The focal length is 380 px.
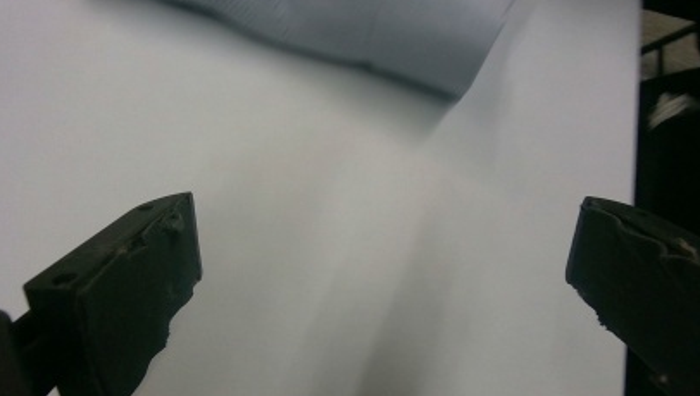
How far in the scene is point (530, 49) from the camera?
238 mm

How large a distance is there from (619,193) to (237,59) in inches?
8.65

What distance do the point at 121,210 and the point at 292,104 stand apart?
9.9cm

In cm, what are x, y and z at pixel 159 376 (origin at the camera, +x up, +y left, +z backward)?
(-6.6, 7.1, -13.9)

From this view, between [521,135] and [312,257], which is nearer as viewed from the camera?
[312,257]

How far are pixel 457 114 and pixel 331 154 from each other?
0.075 meters

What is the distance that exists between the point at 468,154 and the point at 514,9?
0.440 feet

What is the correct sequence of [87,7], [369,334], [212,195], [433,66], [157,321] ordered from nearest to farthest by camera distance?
[157,321]
[369,334]
[212,195]
[433,66]
[87,7]

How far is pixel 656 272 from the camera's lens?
0.222ft

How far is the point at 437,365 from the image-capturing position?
0.146m

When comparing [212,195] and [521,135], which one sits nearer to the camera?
[212,195]

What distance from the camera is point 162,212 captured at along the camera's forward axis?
0.077 meters

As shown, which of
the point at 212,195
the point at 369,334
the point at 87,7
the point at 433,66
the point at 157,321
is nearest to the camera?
the point at 157,321

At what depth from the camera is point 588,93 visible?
0.222 m

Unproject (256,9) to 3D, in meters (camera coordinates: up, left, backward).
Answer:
(0.106, 0.053, -0.207)

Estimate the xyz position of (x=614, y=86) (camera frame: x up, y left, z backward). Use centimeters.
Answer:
(6.8, -16.1, -22.6)

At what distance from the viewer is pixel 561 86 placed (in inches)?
8.81

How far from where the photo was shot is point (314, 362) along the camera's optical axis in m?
0.144

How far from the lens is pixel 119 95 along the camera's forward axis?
0.653ft

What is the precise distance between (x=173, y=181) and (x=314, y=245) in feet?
0.246

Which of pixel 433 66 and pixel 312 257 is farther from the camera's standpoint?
pixel 433 66

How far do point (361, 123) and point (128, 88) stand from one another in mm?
128

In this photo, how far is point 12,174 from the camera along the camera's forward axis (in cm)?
17.3
